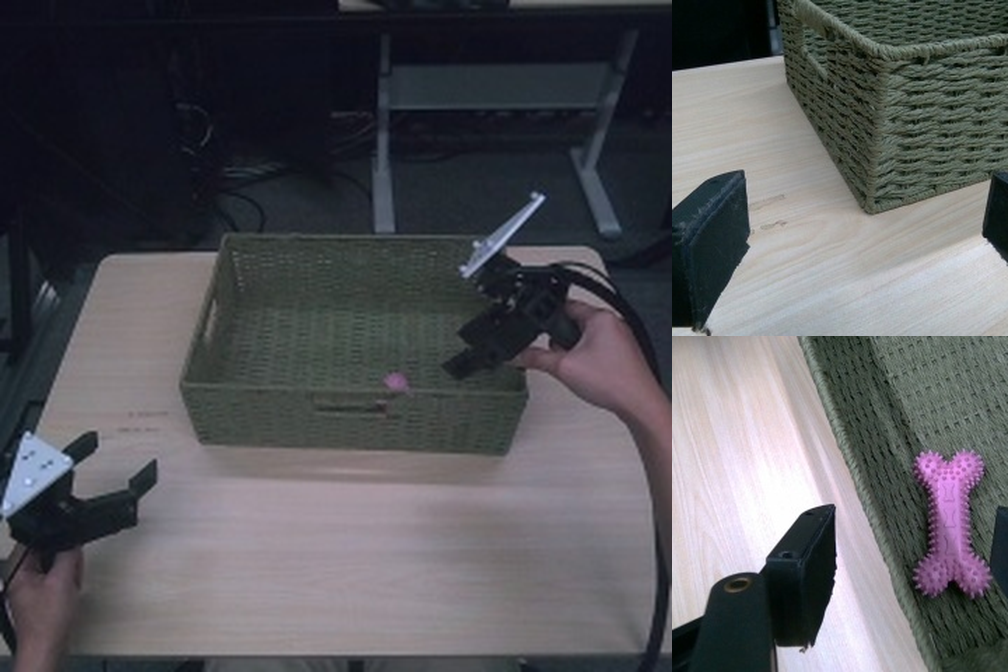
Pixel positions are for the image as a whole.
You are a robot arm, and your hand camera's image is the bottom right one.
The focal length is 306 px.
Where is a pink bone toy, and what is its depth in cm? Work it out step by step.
Location: (951, 525)
Edges: (952, 581), (954, 455)
Size in the image = sqrt((954 - 952)^2 + (581 - 455)^2) = 126 px
Real size: about 9.8 cm
Depth = focal length * real size / size in the image = 306 * 9.8 / 126 = 23.8 cm
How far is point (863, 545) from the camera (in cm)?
27.1
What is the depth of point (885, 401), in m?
0.30
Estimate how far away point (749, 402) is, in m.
0.33
